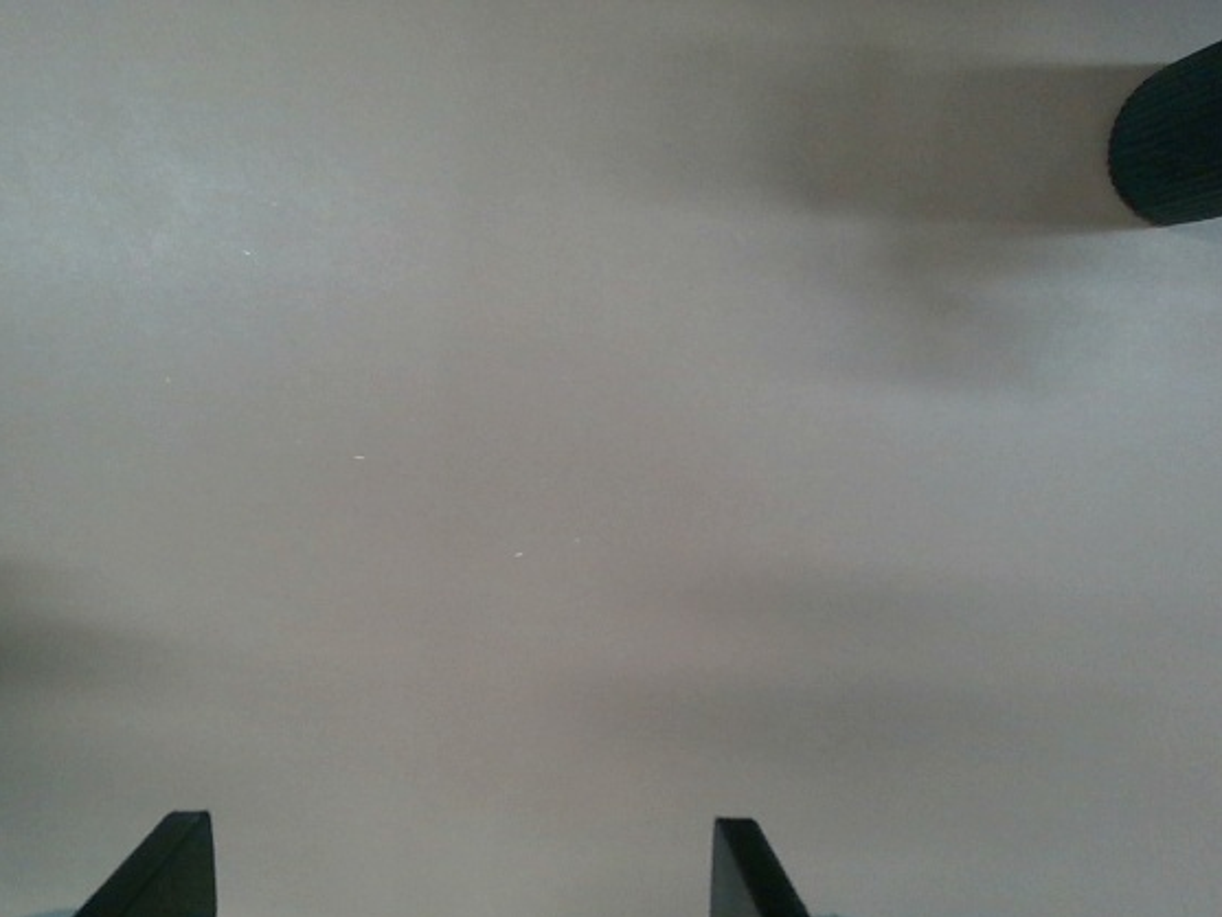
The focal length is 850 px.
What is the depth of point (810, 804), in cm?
61.5
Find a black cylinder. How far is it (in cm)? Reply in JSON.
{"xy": [1168, 132], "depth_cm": 47.7}
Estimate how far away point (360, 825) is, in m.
0.611
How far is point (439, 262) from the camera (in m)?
0.535
